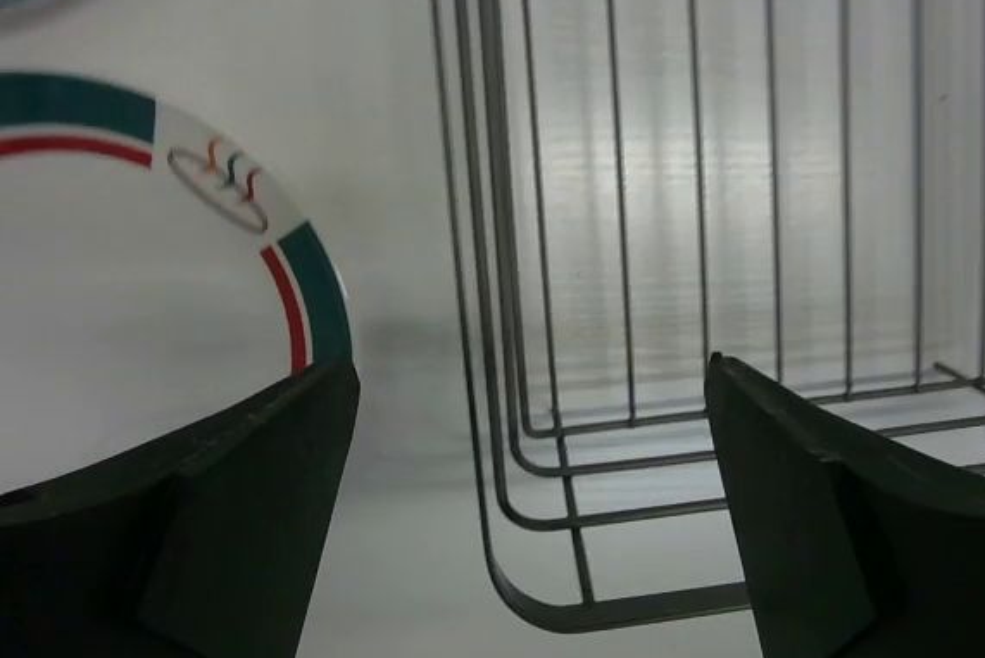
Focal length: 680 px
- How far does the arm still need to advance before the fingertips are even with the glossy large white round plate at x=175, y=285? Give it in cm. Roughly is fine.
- 8 cm.
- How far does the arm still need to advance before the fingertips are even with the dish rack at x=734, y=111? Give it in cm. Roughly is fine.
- 15 cm.
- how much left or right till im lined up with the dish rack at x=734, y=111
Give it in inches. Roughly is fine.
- Right: 3 in.
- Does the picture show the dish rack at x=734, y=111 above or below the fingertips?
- Above.
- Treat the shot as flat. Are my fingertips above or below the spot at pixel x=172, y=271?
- Below.
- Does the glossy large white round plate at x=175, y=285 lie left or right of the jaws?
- Left.
